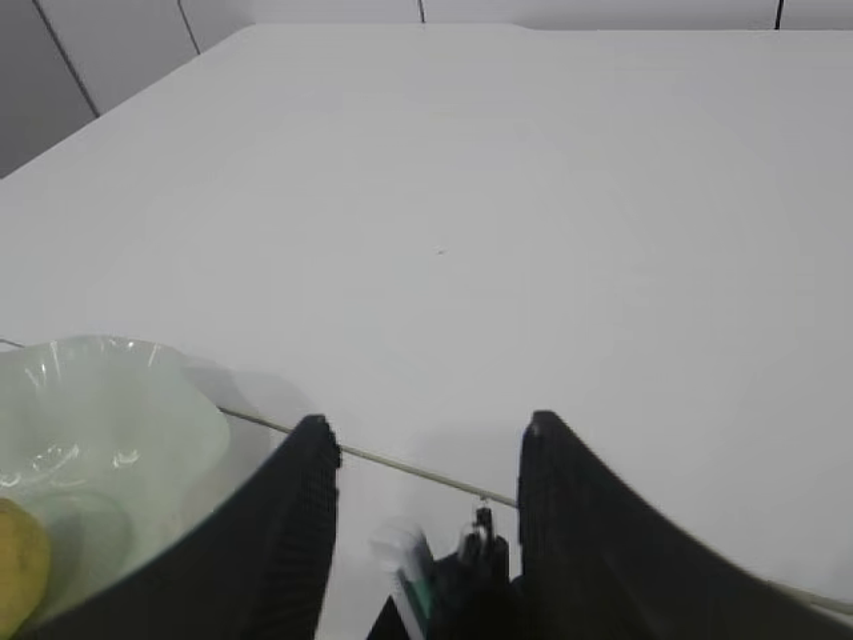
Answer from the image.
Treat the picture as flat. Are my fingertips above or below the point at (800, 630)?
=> above
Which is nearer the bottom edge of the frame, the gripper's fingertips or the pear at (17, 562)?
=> the pear at (17, 562)
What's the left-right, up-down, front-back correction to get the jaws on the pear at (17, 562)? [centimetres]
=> 17.0 left, 14.5 down and 11.2 forward
